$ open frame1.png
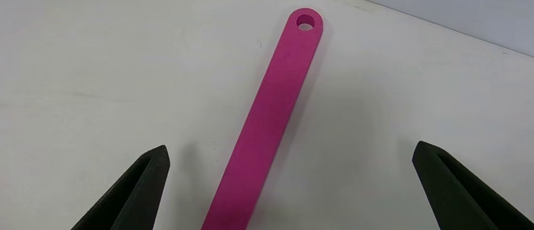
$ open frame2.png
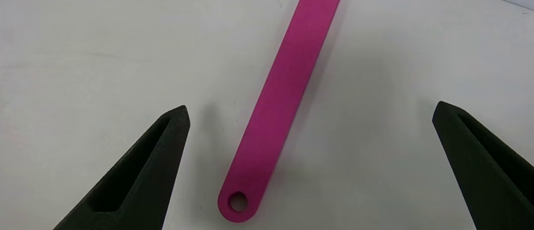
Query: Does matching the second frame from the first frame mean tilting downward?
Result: yes
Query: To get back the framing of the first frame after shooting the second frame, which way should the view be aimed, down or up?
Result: up
